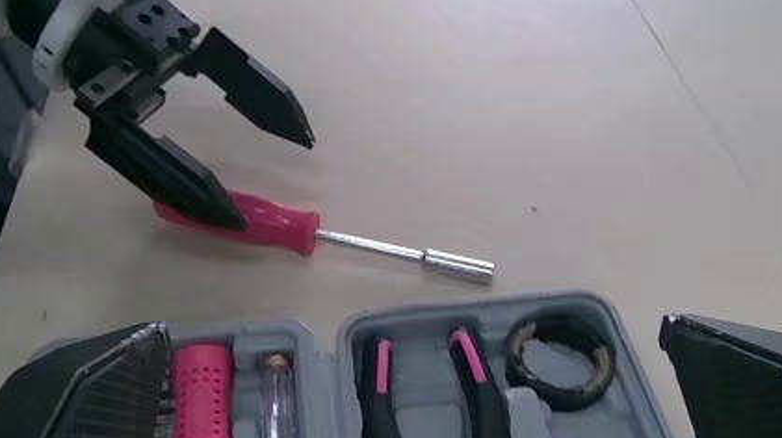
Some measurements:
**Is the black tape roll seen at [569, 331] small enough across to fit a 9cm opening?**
Yes.

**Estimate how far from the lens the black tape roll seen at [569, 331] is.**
Depth: 30.6cm.

